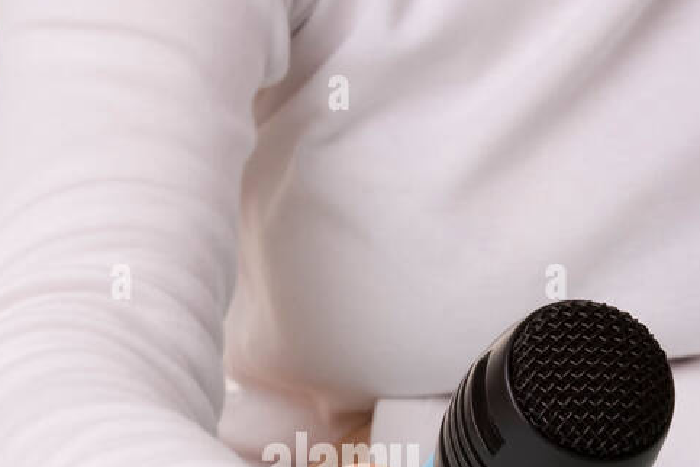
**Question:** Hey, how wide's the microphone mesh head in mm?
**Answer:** 50

